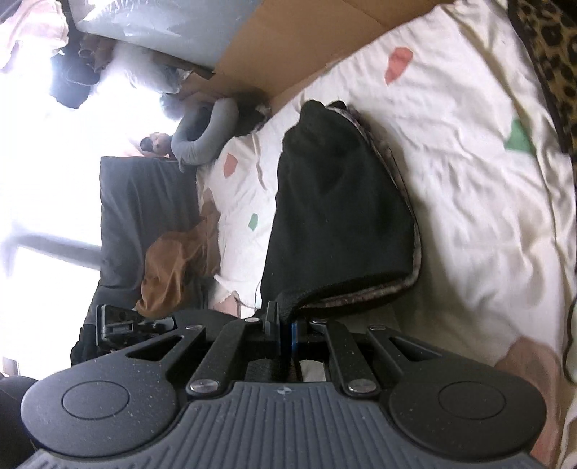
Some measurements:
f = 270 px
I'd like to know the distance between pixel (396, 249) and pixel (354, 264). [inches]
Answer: Approx. 2.3 in
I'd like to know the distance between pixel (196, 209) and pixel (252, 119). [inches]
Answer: Approx. 15.0 in
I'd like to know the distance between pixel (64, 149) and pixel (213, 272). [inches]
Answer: Approx. 35.5 in
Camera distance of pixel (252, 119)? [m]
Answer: Approx. 0.781 m
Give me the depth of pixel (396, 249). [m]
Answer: Approx. 0.256 m
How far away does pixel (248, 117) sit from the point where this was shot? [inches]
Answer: Approx. 31.0 in
